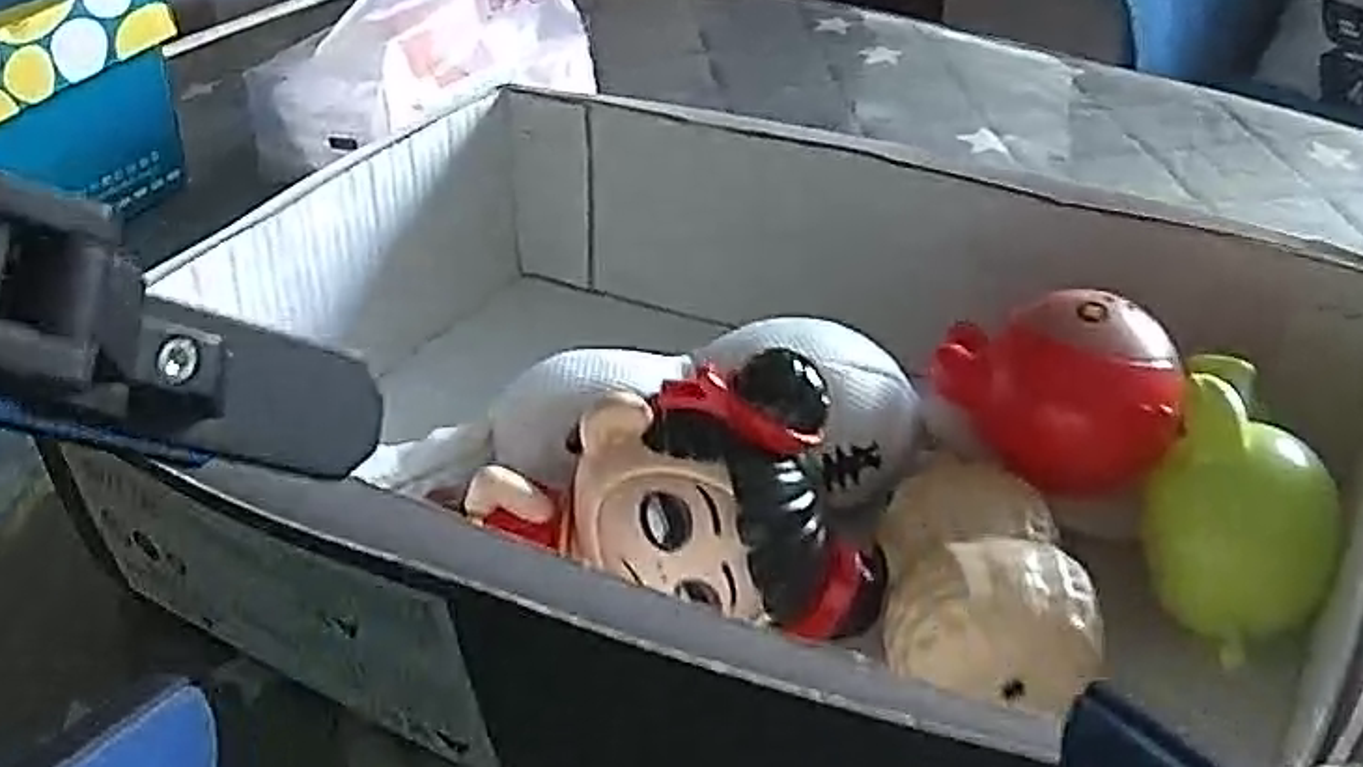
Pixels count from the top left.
Input: If the red toy seen at [1078, 390] is towed to the right on screen, is it being pulled toward the doll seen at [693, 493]?
Output: No.
Input: After the wrist spins the camera half a turn around its viewing axis, where would the doll be relative to the red toy seen at [1078, 390]: left or right?
Output: Right.
